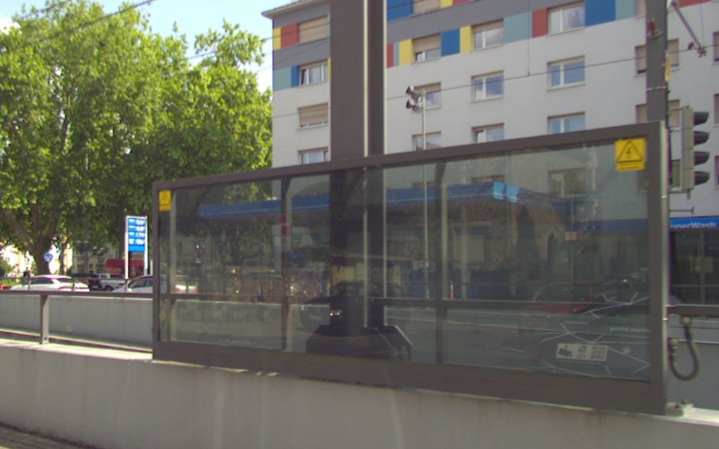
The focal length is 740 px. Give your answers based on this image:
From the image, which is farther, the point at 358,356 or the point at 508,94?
the point at 508,94

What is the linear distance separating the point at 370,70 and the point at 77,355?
46.0ft

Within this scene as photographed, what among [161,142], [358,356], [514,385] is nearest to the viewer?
[514,385]

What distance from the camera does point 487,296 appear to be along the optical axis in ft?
12.2

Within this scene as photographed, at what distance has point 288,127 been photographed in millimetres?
50004

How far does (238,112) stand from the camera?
60486 mm

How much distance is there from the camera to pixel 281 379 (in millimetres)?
13036

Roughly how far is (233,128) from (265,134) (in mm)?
4882

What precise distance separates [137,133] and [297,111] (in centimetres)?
1108

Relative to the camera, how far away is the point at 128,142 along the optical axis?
197 ft

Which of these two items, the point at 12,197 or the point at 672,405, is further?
the point at 12,197

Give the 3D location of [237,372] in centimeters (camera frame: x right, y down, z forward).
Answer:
(-228, 268, 1351)

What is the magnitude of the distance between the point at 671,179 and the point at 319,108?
46585 mm

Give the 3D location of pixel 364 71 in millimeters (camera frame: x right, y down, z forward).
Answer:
(9, -814, 4150)

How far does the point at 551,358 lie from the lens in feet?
38.4

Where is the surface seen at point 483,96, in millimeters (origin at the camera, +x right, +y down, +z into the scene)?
(6611, -6946, 43630)

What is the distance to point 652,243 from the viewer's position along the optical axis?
3.29 metres

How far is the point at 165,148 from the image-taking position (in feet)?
180

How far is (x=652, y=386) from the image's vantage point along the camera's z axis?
10.9 metres

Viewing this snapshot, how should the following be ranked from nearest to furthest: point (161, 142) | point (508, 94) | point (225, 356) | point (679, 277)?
point (679, 277) < point (225, 356) < point (508, 94) < point (161, 142)

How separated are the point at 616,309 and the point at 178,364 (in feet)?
39.8

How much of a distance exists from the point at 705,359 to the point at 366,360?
32.8 feet

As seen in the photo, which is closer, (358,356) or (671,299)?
(671,299)
